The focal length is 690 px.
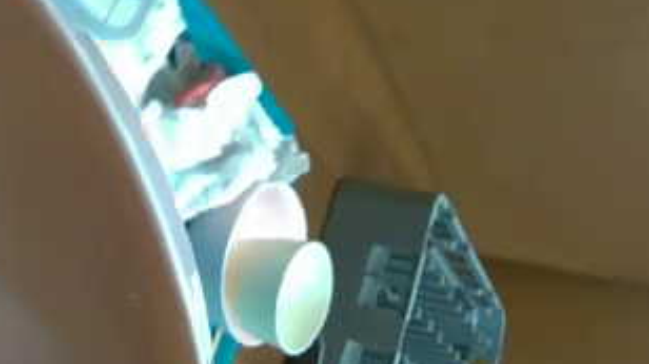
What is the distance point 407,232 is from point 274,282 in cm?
26.6

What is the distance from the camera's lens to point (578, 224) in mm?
1051

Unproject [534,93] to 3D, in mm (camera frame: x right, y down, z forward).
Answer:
(217, -94, 770)

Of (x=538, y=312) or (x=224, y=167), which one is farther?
(x=538, y=312)

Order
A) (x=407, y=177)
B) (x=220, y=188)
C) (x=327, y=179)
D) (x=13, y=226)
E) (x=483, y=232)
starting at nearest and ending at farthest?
(x=13, y=226), (x=220, y=188), (x=327, y=179), (x=407, y=177), (x=483, y=232)

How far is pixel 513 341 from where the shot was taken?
128.0 cm

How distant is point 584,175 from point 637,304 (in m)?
0.440

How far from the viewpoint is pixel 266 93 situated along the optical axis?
1.765ft

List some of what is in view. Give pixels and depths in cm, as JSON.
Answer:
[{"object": "white cup", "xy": [277, 293], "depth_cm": 43.6}]

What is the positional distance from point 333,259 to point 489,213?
0.489 metres

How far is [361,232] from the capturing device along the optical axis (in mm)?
692

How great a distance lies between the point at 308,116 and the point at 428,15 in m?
0.161

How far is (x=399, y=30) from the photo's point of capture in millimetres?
726

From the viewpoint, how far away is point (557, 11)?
64.1 centimetres

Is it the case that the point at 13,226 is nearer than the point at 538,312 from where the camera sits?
Yes

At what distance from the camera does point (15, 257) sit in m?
0.109

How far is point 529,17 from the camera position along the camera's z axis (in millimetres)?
656

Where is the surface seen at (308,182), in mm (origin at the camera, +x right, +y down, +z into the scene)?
(-17, 0, 661)
